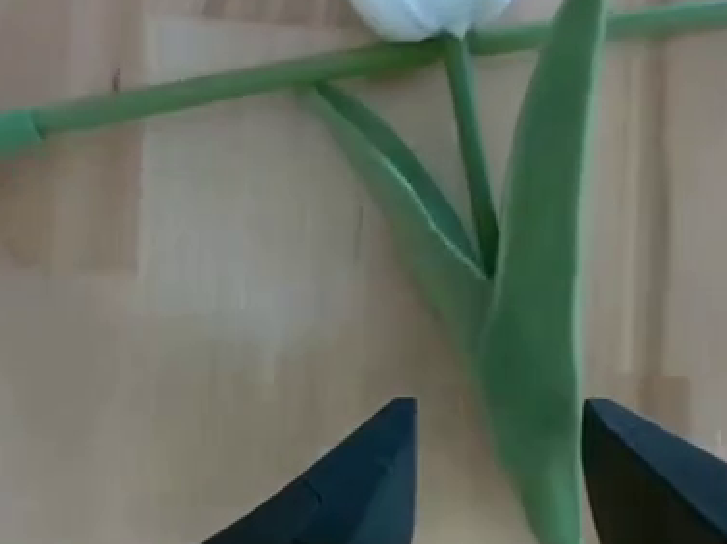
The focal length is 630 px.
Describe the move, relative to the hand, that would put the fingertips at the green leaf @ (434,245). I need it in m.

The green leaf @ (434,245) is 0.014 m to the left, 0.030 m up and 0.014 m forward.

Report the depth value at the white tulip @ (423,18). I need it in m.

Roughly 0.114 m from the viewpoint.

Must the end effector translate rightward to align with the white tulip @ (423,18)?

no

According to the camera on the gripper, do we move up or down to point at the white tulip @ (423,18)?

It has to go up to point at the white tulip @ (423,18).

